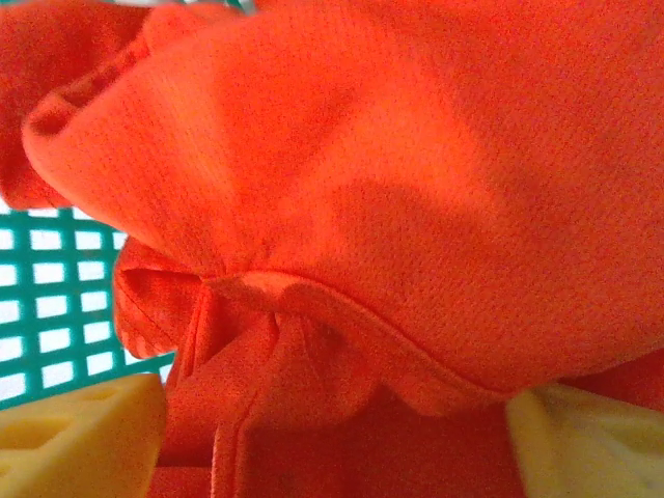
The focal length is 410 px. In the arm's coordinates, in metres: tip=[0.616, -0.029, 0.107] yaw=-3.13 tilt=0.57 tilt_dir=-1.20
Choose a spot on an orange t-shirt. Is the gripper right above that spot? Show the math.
Orange t-shirt: pixel (394, 187)
Where the gripper would land: (335, 394)
Offset right in the image: about 0.016 m
Offset up in the image: about 0.044 m
Image right, in the arm's axes = (cos(yaw), sin(yaw)) = (cos(-3.13), sin(-3.13)) = (-1.000, -0.012)
Image up, in the arm's axes = (-sin(yaw), cos(yaw)) = (0.012, -1.000)
Move = offset right * image right + offset up * image up = 0.016 * (-1.000, -0.012) + 0.044 * (0.012, -1.000) = (-0.015, -0.044) m
Goal = tip + move = (0.616, -0.029) + (-0.015, -0.044) = (0.601, -0.073) m
Length of the move = sqrt((-0.015)^2 + (-0.044)^2) = 0.046 m
Lined up (within 0.02 m)? 0.046 >= 0.02, so no
